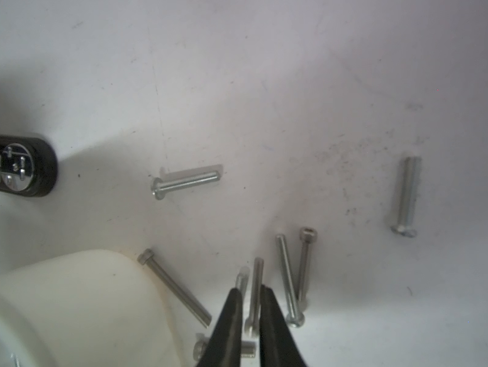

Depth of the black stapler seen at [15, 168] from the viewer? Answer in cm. approx. 13.0 centimetres
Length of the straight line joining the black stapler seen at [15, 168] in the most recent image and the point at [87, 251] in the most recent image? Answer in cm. approx. 7.2 centimetres
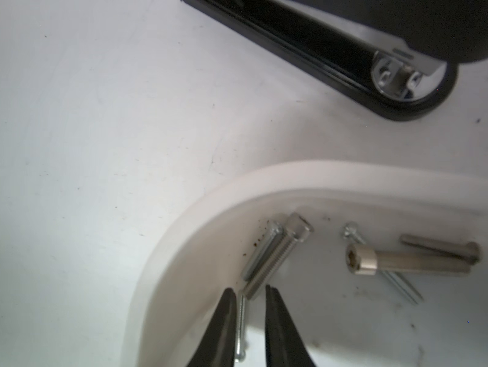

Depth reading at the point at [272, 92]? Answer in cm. approx. 11.2 centimetres
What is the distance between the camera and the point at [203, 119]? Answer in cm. approx. 12.1 centimetres
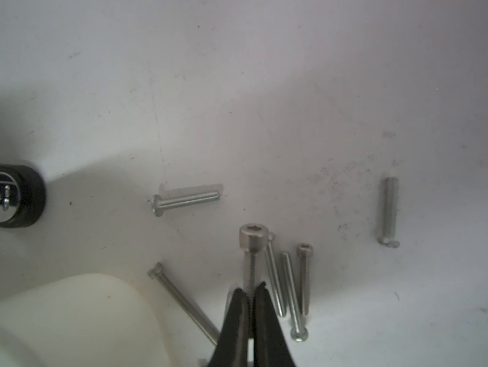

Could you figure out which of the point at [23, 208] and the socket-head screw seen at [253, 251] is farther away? the point at [23, 208]
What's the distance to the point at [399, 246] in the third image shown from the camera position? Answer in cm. approx. 10.3 centimetres
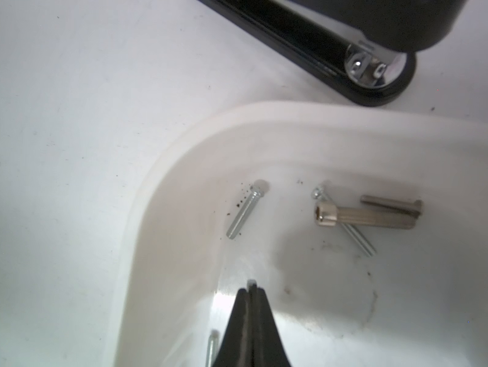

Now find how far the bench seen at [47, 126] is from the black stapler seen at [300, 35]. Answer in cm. approx. 19.9 centimetres
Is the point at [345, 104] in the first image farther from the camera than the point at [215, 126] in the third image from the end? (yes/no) no
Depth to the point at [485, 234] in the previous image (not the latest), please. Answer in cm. approx. 10.3 centimetres
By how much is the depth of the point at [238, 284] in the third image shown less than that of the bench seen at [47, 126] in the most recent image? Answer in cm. 4.8 centimetres
